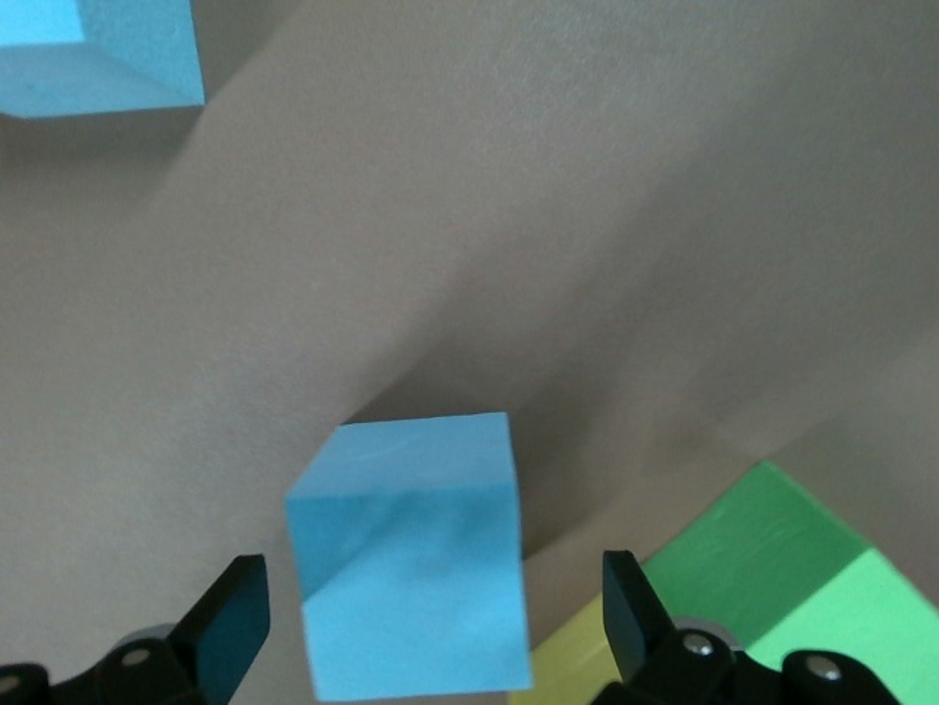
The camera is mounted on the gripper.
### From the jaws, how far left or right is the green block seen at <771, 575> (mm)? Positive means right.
96

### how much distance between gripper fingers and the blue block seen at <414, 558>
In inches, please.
0.9

